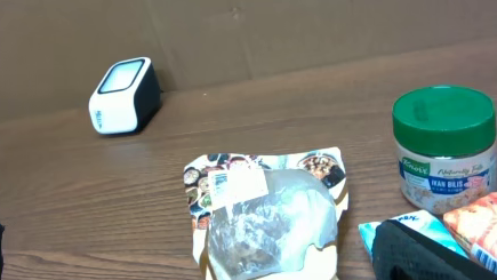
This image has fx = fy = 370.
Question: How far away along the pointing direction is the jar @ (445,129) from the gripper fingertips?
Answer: Approx. 0.15 meters.

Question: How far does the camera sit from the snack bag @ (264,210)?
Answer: It's roughly 0.29 meters from the lens.

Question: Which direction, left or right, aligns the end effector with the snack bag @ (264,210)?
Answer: Hmm, right.

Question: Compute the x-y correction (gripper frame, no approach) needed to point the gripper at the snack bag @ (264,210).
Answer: Move the gripper 0.05 meters right and 0.13 meters down.

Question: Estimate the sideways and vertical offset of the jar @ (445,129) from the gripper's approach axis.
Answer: In the end effector's frame, pointing the fingers straight at the jar @ (445,129) calls for a shift of 0.17 meters right and 0.05 meters down.

